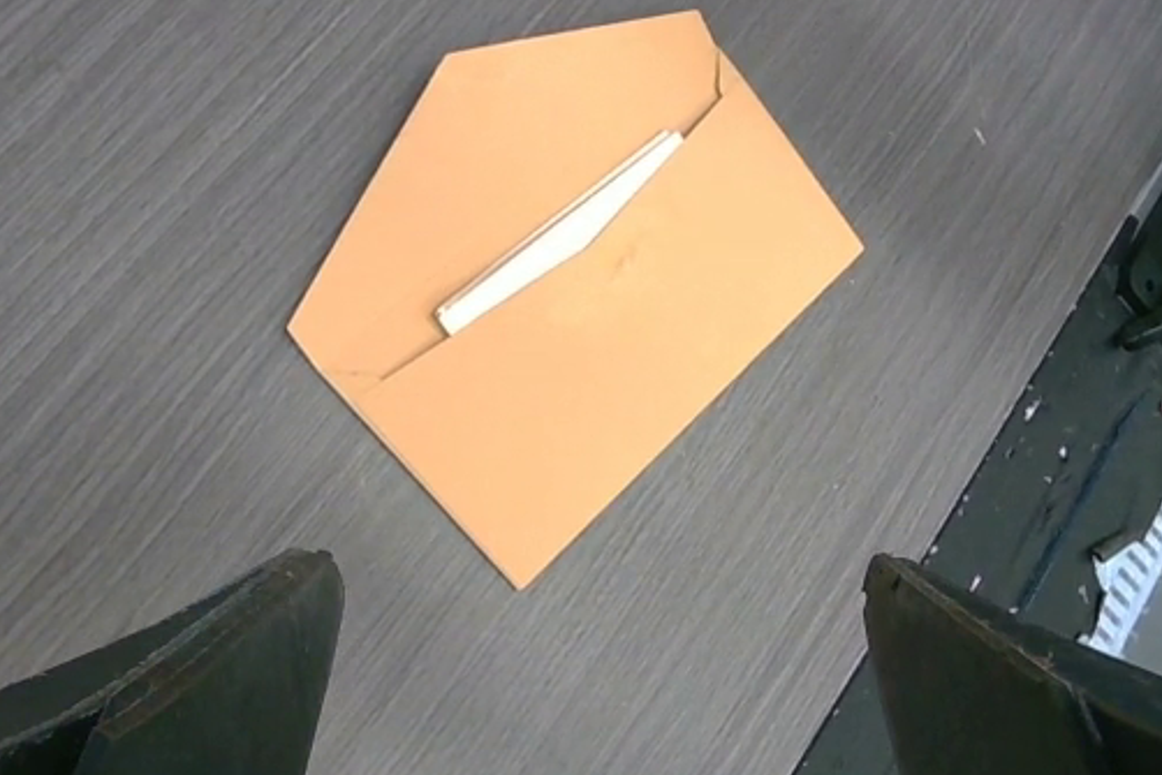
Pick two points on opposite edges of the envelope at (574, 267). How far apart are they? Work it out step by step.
Real span: about 16.0 cm
Edges: (415, 108), (708, 401)
Span in the image = sqrt((708 - 415)^2 + (401 - 108)^2) = 414 px
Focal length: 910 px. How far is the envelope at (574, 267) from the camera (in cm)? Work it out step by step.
Depth = focal length * real span / span in the image = 910 * 16.0 / 414 = 35.2 cm
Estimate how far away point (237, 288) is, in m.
0.31
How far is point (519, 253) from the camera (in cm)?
35.0
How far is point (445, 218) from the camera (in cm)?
33.9
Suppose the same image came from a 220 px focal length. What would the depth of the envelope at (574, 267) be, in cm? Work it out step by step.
Depth = focal length * real span / span in the image = 220 * 16.0 / 414 = 8.5 cm
